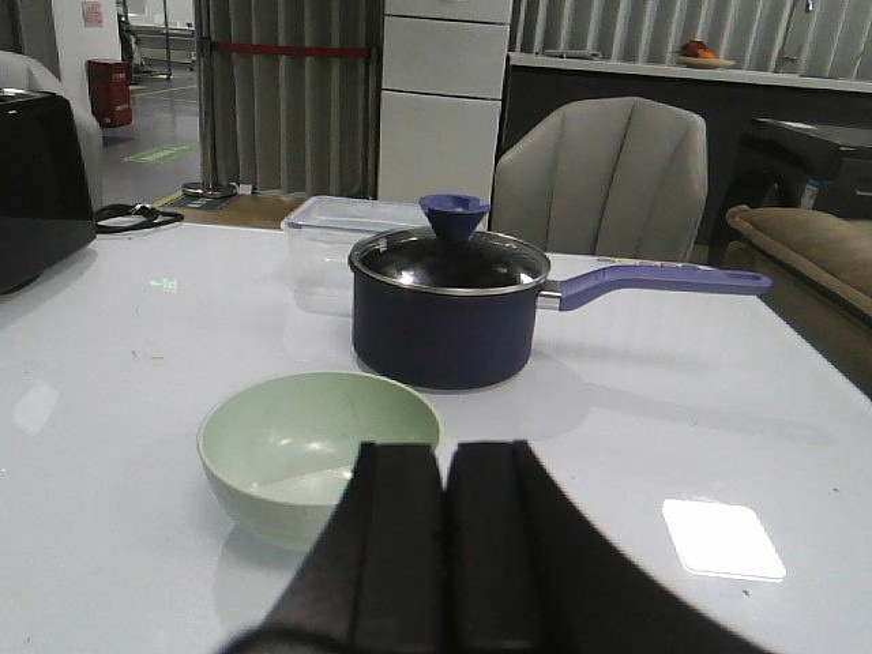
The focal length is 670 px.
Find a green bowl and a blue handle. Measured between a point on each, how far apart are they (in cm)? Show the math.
Green bowl: pixel (277, 446), depth ~ 46.0 cm
Blue handle: pixel (582, 289), depth ~ 56.8 cm
Difference across the image ~ 25.8 cm
Depth difference = 56.8 - 46.0 = 10.8 cm
Total distance = sqrt(difference across the image**2 + depth difference**2) = sqrt(25.8**2 + 10.8**2) = 28.0 cm
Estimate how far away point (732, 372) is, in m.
0.624
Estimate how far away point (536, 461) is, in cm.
10.6
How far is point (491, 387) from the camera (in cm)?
56.0
